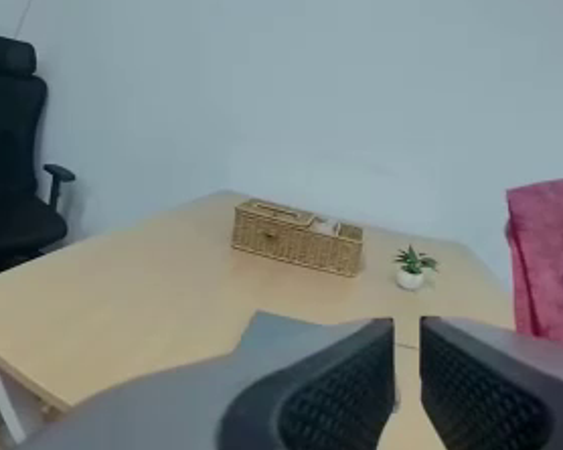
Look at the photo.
Operator: The spot at pixel <485, 207> is how far from the camera, in cm? Format: JSON
Robot: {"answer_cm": 108.6}
Operator: Next: the spot at pixel <276, 106> or the spot at pixel <136, 252>, which is closer to the camera? Format: JSON
Robot: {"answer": "spot at pixel <136, 252>"}
Operator: how much further is the spot at pixel <183, 179> than the spot at pixel <519, 49> from the cam
(Unit: cm) Format: JSON
Robot: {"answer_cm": 57.2}
